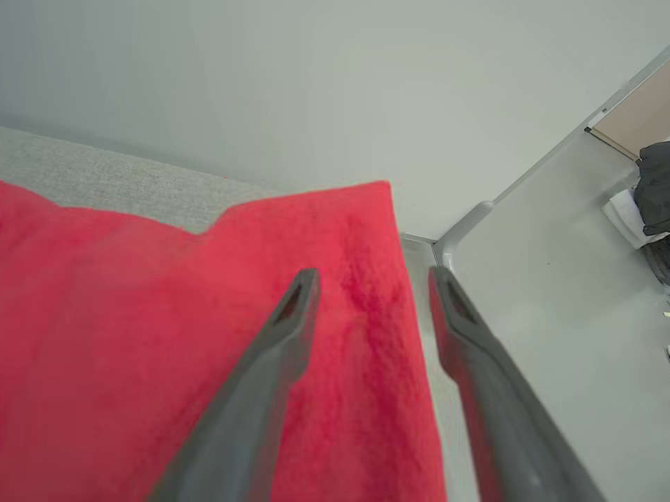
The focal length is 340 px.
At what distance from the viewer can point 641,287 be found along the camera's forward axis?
1.623 meters

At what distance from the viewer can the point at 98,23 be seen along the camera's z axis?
0.403m

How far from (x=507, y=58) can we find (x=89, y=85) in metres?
0.577

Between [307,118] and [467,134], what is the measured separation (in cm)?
27.5

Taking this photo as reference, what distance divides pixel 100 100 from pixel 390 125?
1.377 ft

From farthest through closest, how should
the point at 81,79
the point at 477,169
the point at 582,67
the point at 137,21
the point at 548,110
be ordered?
the point at 477,169, the point at 548,110, the point at 582,67, the point at 81,79, the point at 137,21

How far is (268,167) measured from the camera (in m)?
0.596

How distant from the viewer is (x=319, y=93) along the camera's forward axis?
0.506 meters

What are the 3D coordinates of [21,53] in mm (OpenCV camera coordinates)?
(-379, -239, 421)

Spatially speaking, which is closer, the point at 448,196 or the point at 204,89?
the point at 204,89

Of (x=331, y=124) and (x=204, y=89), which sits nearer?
(x=204, y=89)

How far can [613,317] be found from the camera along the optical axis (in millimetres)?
1348

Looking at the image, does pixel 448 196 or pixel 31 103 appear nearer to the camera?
pixel 31 103

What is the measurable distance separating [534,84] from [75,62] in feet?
2.120

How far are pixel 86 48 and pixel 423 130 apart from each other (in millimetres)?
478

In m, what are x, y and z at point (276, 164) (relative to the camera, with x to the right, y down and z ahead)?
(-0.102, -0.151, 0.608)

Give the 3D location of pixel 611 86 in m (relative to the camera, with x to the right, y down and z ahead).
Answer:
(0.453, -0.271, 0.520)

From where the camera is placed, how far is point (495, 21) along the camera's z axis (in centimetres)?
43.7

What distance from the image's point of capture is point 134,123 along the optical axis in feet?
1.695

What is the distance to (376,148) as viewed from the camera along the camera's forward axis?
602mm

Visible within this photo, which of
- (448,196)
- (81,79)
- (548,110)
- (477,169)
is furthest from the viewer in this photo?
(448,196)

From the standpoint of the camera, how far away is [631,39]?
0.462m

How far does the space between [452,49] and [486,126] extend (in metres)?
0.157
